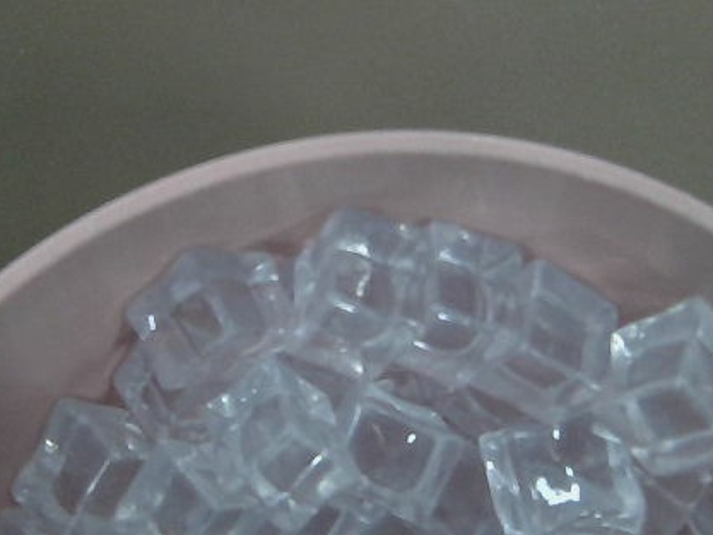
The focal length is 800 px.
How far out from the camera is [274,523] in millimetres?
155

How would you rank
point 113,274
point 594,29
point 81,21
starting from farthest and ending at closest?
1. point 594,29
2. point 81,21
3. point 113,274

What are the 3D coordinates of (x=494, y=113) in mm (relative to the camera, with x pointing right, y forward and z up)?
(39, 232, 43)

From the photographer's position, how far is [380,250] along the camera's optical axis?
0.493 ft

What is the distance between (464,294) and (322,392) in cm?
3.4

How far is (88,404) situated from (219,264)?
0.141 ft

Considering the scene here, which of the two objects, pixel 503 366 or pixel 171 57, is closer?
pixel 503 366

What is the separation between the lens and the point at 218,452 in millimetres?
154

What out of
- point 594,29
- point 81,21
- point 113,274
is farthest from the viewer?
point 594,29

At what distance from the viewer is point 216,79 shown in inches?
8.71

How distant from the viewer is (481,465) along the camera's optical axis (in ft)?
0.543

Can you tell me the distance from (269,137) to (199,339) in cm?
8.8

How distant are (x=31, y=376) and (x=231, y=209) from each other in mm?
52

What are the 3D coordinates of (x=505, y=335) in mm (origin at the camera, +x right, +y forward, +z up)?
(29, 155, -13)

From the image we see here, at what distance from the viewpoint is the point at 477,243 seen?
0.156 m

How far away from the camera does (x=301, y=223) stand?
15.3cm

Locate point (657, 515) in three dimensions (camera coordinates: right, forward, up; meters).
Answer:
(0.060, 0.161, -0.050)

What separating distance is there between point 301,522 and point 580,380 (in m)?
0.061

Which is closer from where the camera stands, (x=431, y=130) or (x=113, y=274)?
(x=113, y=274)

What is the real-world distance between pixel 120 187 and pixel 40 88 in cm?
3.4

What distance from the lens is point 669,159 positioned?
238mm

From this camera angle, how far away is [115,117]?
21.6 centimetres

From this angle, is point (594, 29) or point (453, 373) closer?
point (453, 373)
